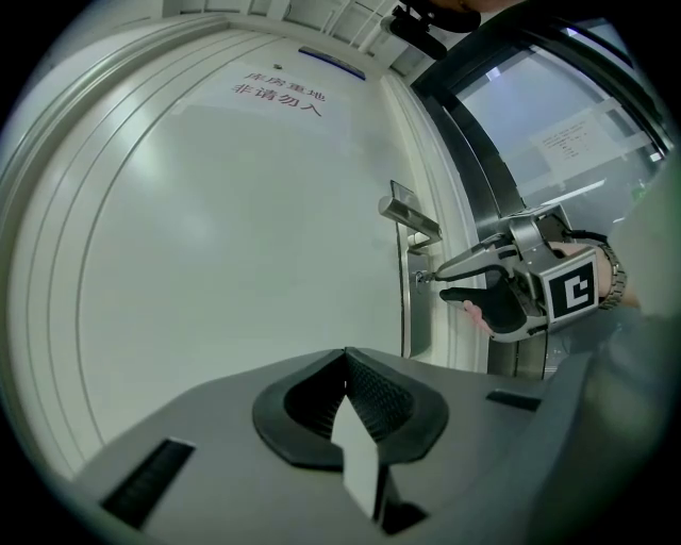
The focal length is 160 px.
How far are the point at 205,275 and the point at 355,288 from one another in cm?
17.1

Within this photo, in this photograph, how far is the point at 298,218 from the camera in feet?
0.612

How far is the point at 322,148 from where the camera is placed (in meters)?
0.226

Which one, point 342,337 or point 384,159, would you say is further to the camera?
point 384,159

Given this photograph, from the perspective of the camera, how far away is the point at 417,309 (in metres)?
0.247

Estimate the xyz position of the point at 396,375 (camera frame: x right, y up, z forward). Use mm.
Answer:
(28, -53, 71)

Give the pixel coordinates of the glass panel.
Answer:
[543,118]

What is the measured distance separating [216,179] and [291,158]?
0.105 metres

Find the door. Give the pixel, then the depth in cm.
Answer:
(214,235), 13.8 cm

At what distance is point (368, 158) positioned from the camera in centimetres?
27.5

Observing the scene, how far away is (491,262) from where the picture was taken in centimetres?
14.8

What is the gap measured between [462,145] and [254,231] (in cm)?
85.6

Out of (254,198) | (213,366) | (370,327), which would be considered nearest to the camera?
(213,366)

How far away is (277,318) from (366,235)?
164 mm

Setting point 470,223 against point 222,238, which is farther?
point 470,223

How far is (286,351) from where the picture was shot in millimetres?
153

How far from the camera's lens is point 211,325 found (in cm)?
12.3

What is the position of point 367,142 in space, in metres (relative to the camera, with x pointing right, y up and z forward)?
(0.055, 0.277, 0.287)

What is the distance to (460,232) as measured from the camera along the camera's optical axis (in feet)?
1.002
